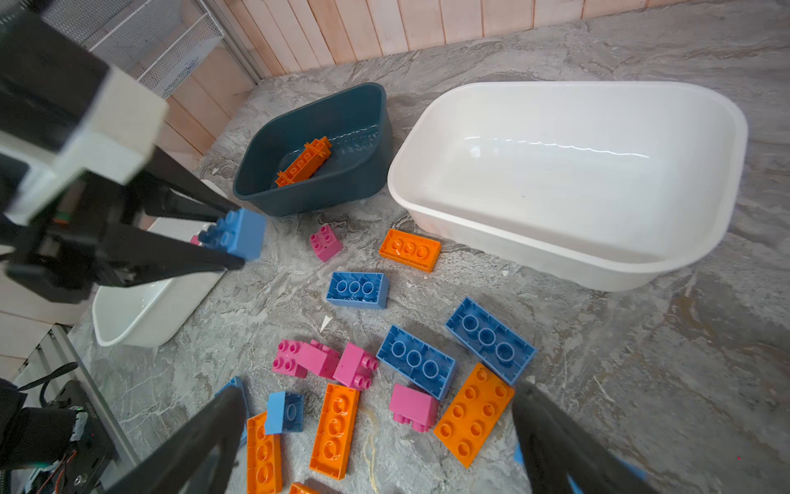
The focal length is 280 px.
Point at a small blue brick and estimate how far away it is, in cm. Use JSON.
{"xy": [415, 359], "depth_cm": 24.3}
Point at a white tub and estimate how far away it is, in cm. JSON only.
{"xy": [582, 179], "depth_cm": 27.1}
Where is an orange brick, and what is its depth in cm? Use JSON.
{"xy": [467, 422], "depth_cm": 21.2}
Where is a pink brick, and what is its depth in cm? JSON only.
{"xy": [412, 405], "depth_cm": 21.3}
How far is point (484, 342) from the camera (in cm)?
22.9
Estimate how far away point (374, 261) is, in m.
0.33
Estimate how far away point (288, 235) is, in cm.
41.4
